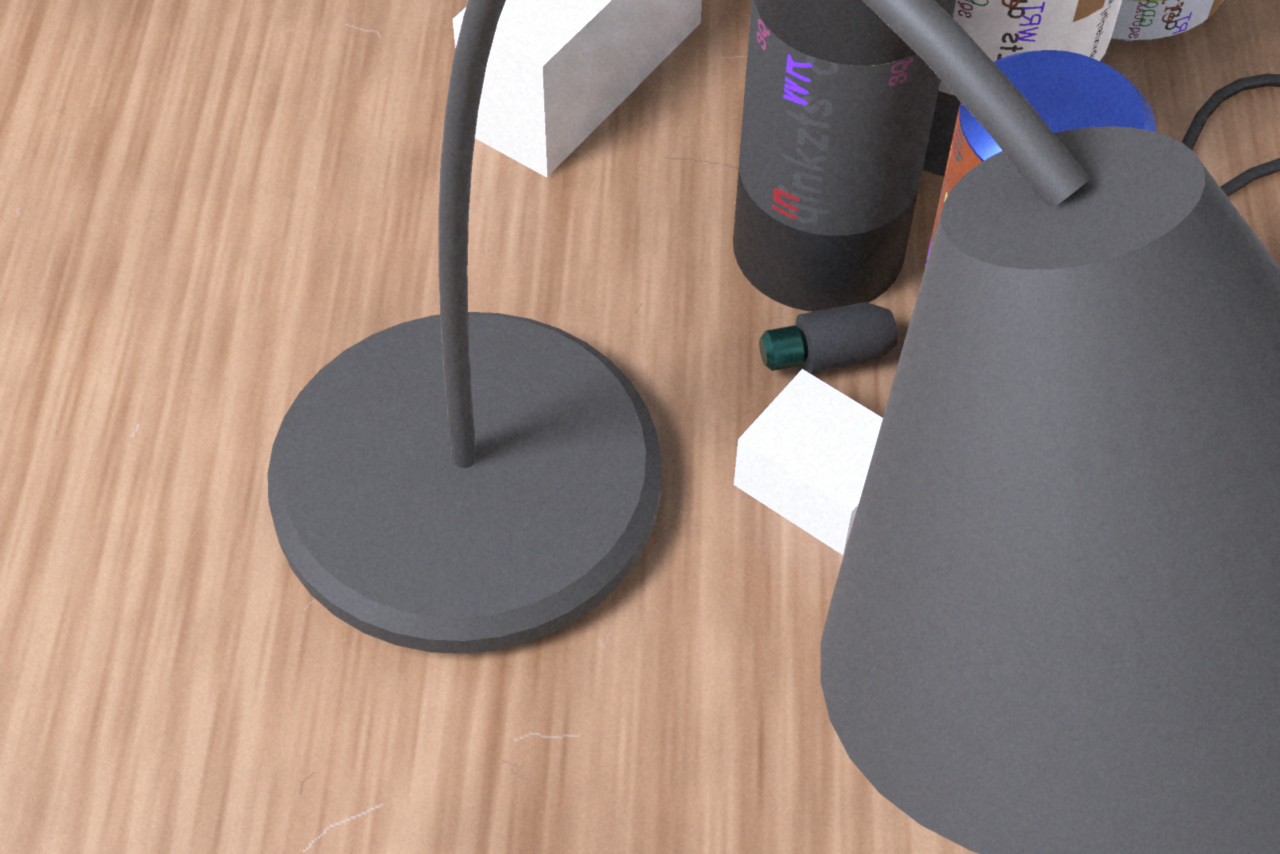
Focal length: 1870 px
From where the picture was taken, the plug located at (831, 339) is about 603 millimeters away.
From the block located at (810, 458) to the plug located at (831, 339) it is 53 millimeters.
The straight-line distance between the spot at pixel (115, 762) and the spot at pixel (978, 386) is 338 millimeters.
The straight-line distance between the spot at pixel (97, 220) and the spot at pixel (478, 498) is 189 millimeters.
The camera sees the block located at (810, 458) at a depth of 568 millimeters.
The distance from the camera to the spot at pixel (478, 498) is 567 millimeters.
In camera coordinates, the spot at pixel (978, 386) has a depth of 285 millimeters.
